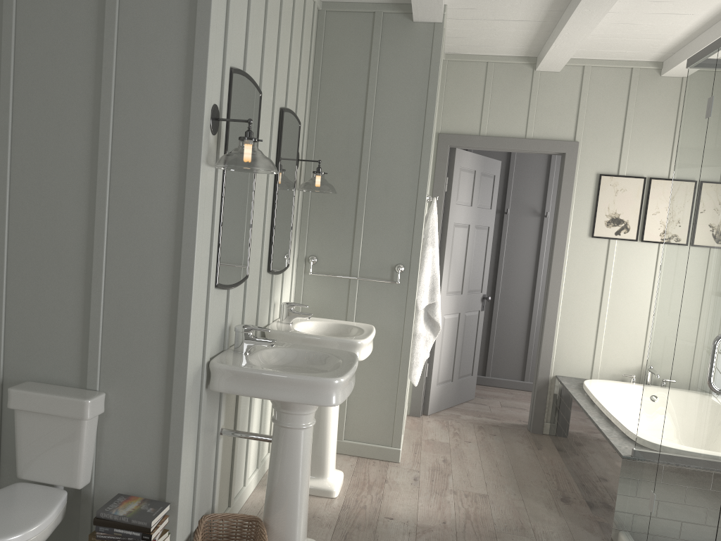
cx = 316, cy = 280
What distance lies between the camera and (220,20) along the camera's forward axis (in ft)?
7.26

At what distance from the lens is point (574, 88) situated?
14.8 feet

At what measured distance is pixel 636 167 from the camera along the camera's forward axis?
14.7ft

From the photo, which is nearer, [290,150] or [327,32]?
[290,150]

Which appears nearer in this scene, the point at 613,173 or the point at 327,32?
the point at 327,32

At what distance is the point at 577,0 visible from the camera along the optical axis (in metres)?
3.25

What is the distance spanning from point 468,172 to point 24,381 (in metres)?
3.66

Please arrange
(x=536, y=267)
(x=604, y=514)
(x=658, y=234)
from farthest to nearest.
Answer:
(x=536, y=267), (x=658, y=234), (x=604, y=514)

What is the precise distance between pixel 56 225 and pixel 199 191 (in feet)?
1.87

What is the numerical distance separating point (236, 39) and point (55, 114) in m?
0.73

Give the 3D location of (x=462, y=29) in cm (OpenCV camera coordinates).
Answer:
(95, -163, 406)

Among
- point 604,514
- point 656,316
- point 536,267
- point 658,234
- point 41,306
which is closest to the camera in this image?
point 41,306

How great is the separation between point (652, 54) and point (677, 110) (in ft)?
1.51

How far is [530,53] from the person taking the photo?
4.46 m

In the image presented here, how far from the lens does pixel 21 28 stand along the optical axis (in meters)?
2.25

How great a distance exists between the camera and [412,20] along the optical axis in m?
3.69

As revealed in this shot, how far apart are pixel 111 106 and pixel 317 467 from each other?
2143 mm

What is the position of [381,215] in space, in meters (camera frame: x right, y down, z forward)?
(0.40, -0.40, 3.82)

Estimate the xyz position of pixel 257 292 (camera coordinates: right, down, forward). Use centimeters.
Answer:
(-29, 6, 307)

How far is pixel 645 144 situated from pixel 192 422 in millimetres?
3824

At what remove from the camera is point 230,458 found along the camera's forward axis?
2.91 metres

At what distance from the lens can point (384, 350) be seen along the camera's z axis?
153 inches

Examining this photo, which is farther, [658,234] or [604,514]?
[658,234]
